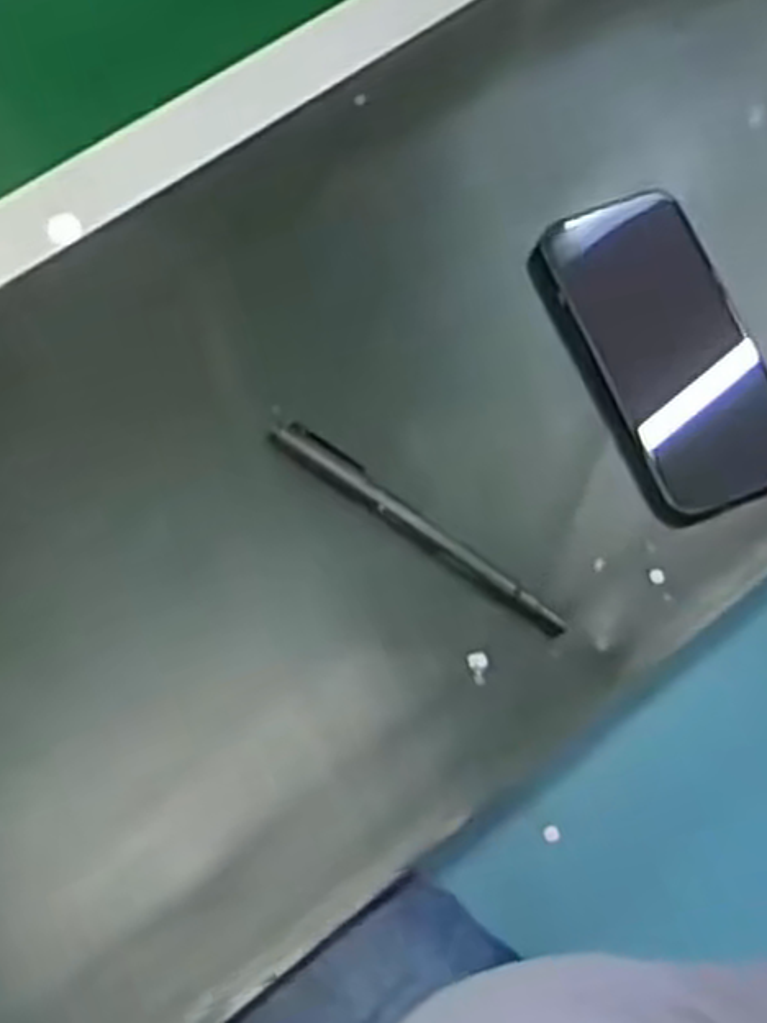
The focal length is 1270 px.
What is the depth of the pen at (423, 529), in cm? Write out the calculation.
Edge pixels: (276, 426), (566, 626)
Physical size across the line of sight ≈ 15.0 cm
Size in pixels = √((566 − 276)² + (626 − 426)²) = 352 px
Distance = focal length × physical size ÷ size in pixels = 1270 × 15.0 ÷ 352 = 54.1 cm
